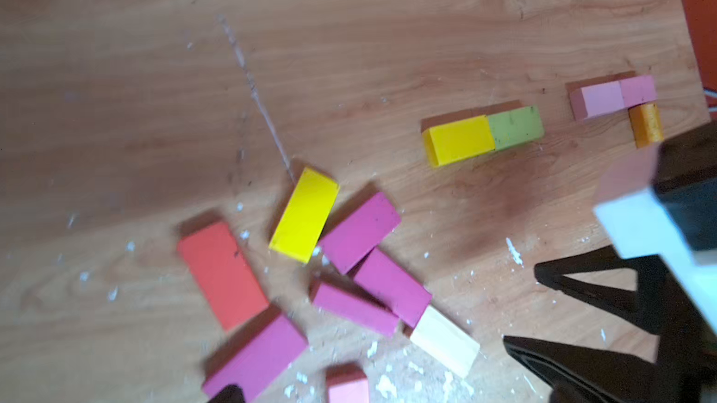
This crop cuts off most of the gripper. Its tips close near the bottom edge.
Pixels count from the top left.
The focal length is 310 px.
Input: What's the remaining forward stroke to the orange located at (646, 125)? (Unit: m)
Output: 0.298 m
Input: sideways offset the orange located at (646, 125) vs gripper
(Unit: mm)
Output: 284 mm right
